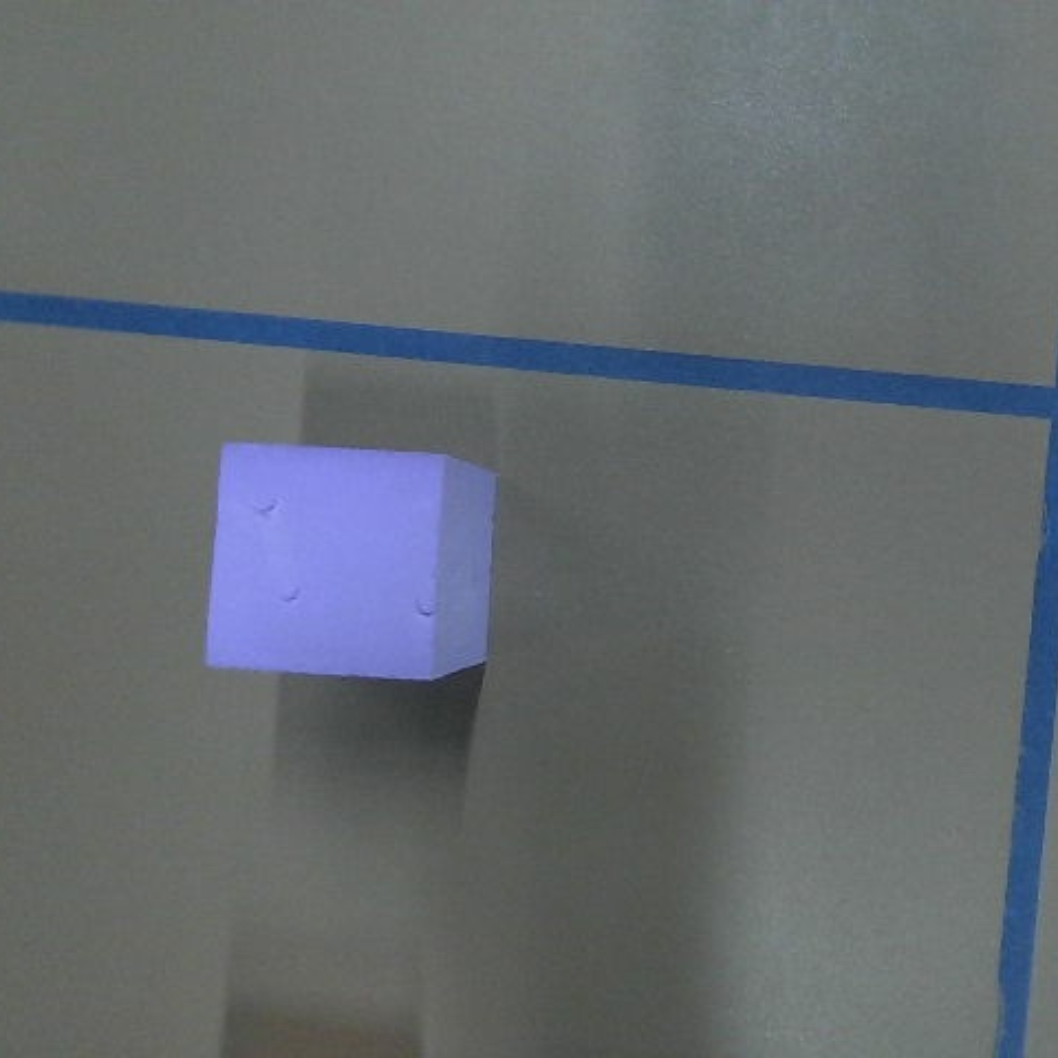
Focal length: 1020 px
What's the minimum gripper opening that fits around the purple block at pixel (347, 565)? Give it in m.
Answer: 0.080
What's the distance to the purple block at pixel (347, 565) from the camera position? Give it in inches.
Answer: 10.6
